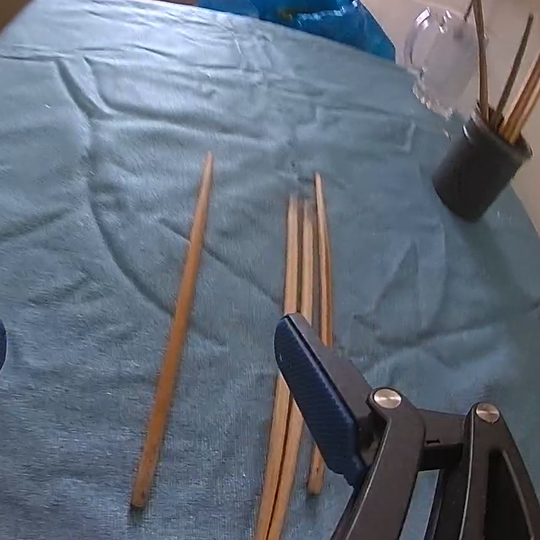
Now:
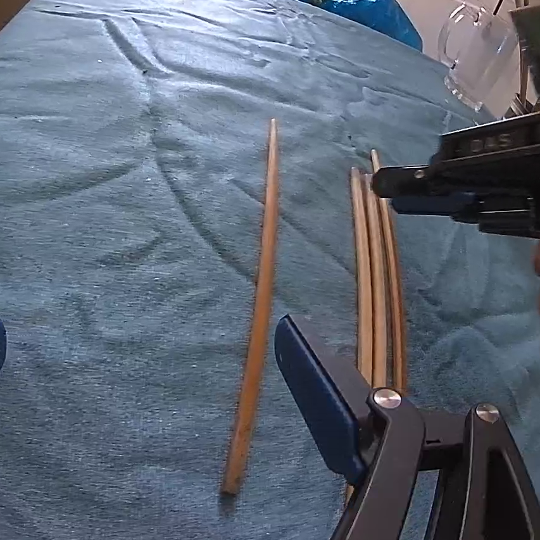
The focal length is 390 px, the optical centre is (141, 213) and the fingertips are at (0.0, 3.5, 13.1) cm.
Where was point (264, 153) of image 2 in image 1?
[197, 189]
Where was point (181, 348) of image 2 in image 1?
[97, 377]
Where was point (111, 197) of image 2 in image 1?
[45, 242]
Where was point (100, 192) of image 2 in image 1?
[36, 237]
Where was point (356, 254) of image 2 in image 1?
[285, 284]
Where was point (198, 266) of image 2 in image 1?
[119, 303]
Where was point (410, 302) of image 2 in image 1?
[343, 329]
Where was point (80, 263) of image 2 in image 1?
[13, 303]
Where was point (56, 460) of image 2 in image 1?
out of view
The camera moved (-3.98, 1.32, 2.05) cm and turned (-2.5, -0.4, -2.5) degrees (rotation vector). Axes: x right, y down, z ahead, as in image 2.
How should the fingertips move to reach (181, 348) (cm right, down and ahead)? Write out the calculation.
Same point in image 1: (97, 377)
Lens distortion: noticeable, but triangulation still works here
Corrected for the turn = (97, 377) rotated by (2.5, 0.4, 2.5) degrees = (94, 355)
Shift in x = 94 - 181 = -87 px
Pixels from centre = 94 - 141 = -47 px
Depth = (focal length * move right - pixels from centre * move ahead) / shift = (390 * (-3.98) - (-47) * 2.05) / (-87) = (-1552.2 - (-96.35)) / (-87) = -1455.85 / (-87) = 16.7 cm
Right of the camera: about 1.8 cm
Down from the camera: about 6.1 cm
From the fingertips = (right, down, depth) - fingertips = (1.8, 6.1, 16.7) - (0.0, 3.5, 13.1) = (1.8, 2.6, 3.6) cm
Between the fingers? no
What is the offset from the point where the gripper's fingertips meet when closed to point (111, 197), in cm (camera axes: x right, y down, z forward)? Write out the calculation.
Same point in image 1: (45, 242)
Lens distortion: small
Corrected for the turn = (45, 242) rotated by (2.5, 0.4, 2.5) degrees = (47, 221)
Shift in x = 47 - 111 = -64 px
Pixels from centre = 47 - 141 = -94 px
Depth = (focal length * move right - pixels from centre * move ahead) / shift = (390 * (-3.98) - (-94) * 2.05) / (-64) = (-1552.2 - (-192.7)) / (-64) = -1359.5 / (-64) = 21.2 cm
Right of the camera = (x - centre x) * depth / focal length = (111 - 141) * 21.2 / 390 = -1.6 cm
Down from the camera = (y - centre y) * depth / focal length = (197 - 213) * 21.2 / 390 = -0.9 cm
From the fingertips = (right, down, depth) - fingertips = (-1.6, -0.9, 21.2) - (0.0, 3.5, 13.1) = (-1.6, -4.4, 8.1) cm
Between the fingers? no
